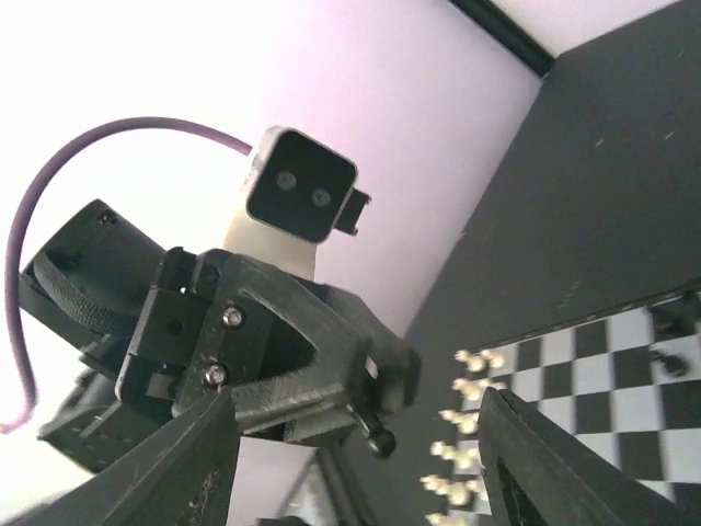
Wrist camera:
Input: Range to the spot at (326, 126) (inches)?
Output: The camera is 26.1 inches from the spot at (326, 126).
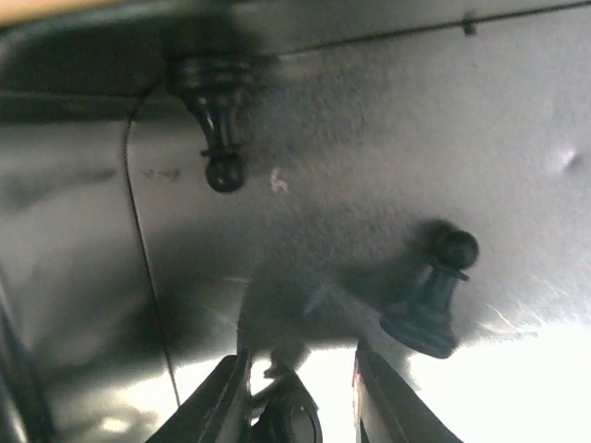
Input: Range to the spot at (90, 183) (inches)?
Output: The camera is 3.1 inches from the spot at (90, 183).
